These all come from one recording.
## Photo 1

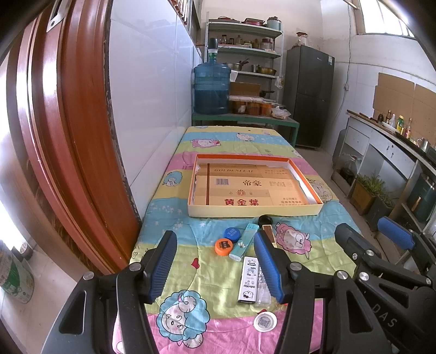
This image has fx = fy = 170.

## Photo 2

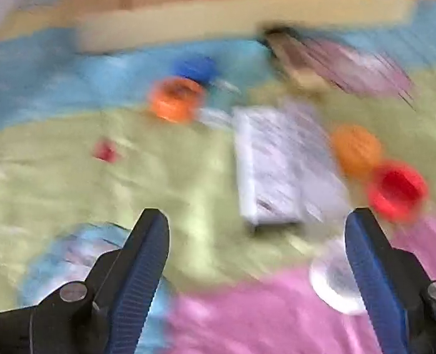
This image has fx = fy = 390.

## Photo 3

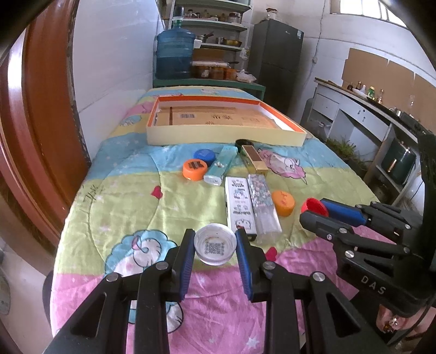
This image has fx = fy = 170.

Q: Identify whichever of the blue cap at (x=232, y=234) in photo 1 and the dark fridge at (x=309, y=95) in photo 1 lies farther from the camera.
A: The dark fridge
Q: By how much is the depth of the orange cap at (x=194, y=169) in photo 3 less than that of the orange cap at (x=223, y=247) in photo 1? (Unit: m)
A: 0.073 meters
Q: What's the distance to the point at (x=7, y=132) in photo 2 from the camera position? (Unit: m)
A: Roughly 0.219 meters
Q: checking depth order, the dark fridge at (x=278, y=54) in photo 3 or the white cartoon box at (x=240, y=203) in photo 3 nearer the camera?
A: The white cartoon box
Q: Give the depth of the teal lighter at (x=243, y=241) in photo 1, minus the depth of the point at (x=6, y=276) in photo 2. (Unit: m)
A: 0.120 meters
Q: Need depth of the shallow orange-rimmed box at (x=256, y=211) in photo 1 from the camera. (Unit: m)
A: Roughly 0.322 meters
